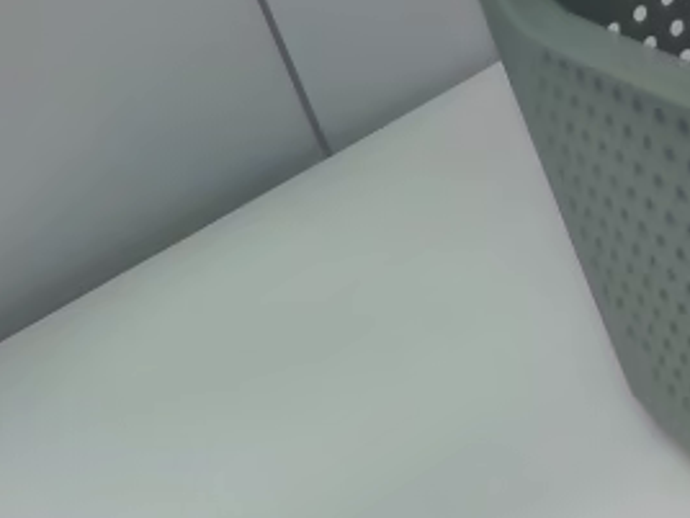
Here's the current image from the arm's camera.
Which one's further back, the spot at (x=315, y=34) or the spot at (x=652, y=362)?
The spot at (x=315, y=34)
What depth does the camera see the spot at (x=310, y=498) at in mm?
525 mm
What depth would a depth sensor at the camera report for the spot at (x=338, y=248) in mm?
682 mm
How much distance separates the camera from the spot at (x=441, y=253) in mm?
641 mm
Find out if the spot at (x=547, y=161) is farther than 900 mm from the camera
Yes or no?
No
